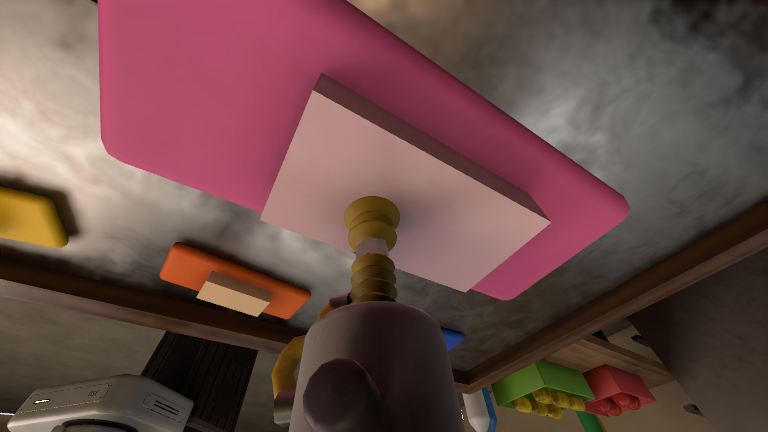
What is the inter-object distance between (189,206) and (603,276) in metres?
0.832

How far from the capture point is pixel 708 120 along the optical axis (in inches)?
15.79

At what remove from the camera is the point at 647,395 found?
1471mm

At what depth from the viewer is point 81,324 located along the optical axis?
207.0 cm

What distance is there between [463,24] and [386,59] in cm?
27.4

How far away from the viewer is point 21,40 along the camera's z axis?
30.7 centimetres

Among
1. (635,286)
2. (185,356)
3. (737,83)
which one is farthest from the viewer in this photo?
(185,356)

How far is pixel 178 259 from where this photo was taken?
19.66 inches

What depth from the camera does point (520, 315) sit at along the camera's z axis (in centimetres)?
71.1

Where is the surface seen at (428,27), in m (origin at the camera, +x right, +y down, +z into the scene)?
(0.050, -0.212, 0.316)

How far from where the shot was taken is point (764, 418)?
128.3 centimetres

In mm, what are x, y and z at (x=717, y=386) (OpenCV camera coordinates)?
(1697, 868, 1431)

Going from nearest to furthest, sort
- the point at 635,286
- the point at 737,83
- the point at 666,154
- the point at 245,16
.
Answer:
the point at 245,16 < the point at 737,83 < the point at 666,154 < the point at 635,286

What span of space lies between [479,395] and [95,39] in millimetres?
1702

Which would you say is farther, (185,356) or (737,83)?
(185,356)

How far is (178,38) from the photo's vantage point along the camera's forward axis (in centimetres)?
9.9

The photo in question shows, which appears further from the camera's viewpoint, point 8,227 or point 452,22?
point 8,227

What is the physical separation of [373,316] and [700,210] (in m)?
0.729

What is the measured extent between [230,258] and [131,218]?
0.163m

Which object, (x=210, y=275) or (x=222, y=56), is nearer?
(x=222, y=56)

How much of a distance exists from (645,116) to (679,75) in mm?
54

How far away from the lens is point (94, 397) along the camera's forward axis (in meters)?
0.682

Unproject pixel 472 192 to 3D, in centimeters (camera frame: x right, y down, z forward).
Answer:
(3.8, -1.0, 11.9)
